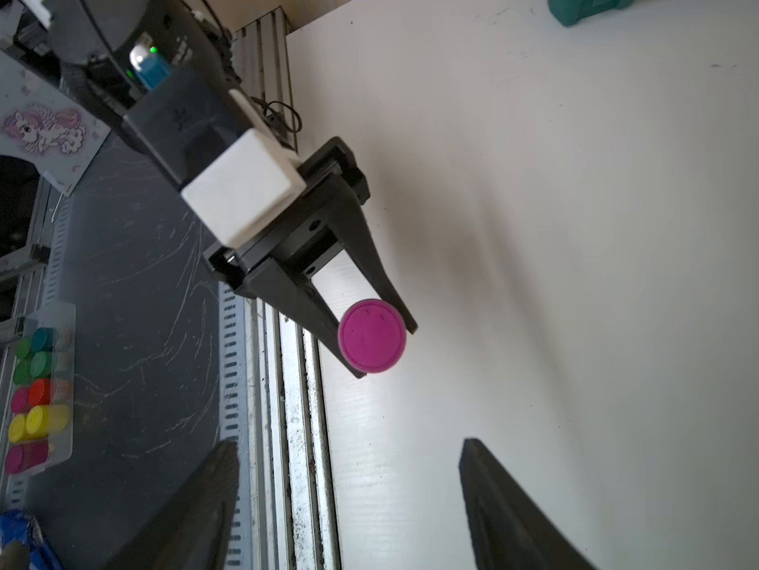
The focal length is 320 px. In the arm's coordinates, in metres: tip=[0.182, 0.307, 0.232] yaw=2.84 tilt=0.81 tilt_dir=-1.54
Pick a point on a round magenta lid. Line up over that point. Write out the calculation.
Round magenta lid: at (370, 331)
Where the gripper would land: (422, 411)
Error right in the image ≈ -0.004 m
Error up in the image ≈ 0.044 m
Image right, in the arm's axes = (cos(yaw), sin(yaw)) = (cos(2.84), sin(2.84)) = (-0.955, 0.297)
Image up, in the arm's axes = (-sin(yaw), cos(yaw)) = (-0.297, -0.955)
Move = error right * image right + error up * image up = -0.004 * (-0.955, 0.297) + 0.044 * (-0.297, -0.955) = (-0.009, -0.043) m
New position = tip + move = (0.182, 0.307) + (-0.009, -0.043) = (0.173, 0.264) m
Distance to move = sqrt((-0.009)^2 + (-0.043)^2) = 0.044 m
Lined up already (within 0.02 m)? 0.044 >= 0.02, so no
